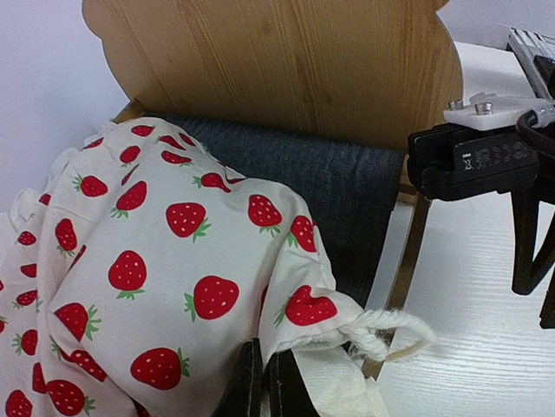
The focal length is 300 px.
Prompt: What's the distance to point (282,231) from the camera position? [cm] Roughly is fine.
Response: 12 centimeters.

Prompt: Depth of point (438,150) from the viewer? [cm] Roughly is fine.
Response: 9 centimeters.

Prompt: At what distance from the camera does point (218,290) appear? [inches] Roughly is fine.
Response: 4 inches.

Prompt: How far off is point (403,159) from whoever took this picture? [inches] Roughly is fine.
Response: 9 inches.

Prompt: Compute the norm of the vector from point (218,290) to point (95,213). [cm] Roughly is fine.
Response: 10 centimeters.

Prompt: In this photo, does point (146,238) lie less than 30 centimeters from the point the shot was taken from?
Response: Yes.

